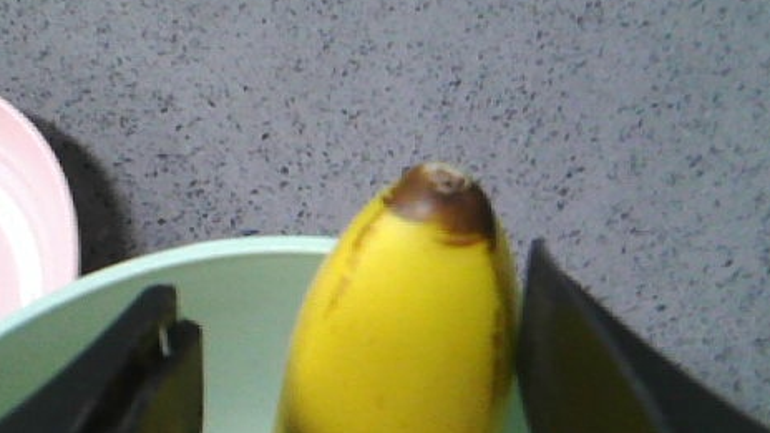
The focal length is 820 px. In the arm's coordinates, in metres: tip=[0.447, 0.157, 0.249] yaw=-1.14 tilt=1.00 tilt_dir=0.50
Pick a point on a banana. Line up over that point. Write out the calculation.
Banana: at (404, 337)
Going straight down, the gripper lands at: (360, 341)
Gap right in the picture ≈ 0.007 m
Gap up in the picture ≈ 0.000 m
Picture right, in the arm's axes = (cos(yaw), sin(yaw)) = (cos(-1.14), sin(-1.14)) = (0.418, -0.909)
Picture up, in the arm's axes = (-sin(yaw), cos(yaw)) = (0.909, 0.418)
Move = gap right × picture right + gap up × picture up = 0.007 × (0.418, -0.909) + 0.000 × (0.909, 0.418) = (0.003, -0.006) m
Target = tip + move = (0.447, 0.157) + (0.003, -0.006) = (0.450, 0.151) m
Length of the move = √(0.003² + (-0.006)²) = 0.007 m
Lined up before moving (within 0.02 m)? 0.007 < 0.02, so yes
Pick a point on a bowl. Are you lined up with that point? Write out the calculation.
Bowl: at (241, 287)
Going straight down, the gripper lands at: (360, 341)
Gap right in the picture ≈ -0.029 m
Gap up in the picture ≈ 0.029 m
Picture right, in the arm's axes = (cos(yaw), sin(yaw)) = (cos(-1.14), sin(-1.14)) = (0.418, -0.909)
Picture up, in the arm's axes = (-sin(yaw), cos(yaw)) = (0.909, 0.418)
Move = gap right × picture right + gap up × picture up = -0.029 × (0.418, -0.909) + 0.029 × (0.909, 0.418) = (0.014, 0.038) m
Target = tip + move = (0.447, 0.157) + (0.014, 0.038) = (0.461, 0.195) m
Length of the move = √(0.014² + 0.038²) = 0.040 m
Lined up (within 0.02 m)? 0.040 ≥ 0.02, so no
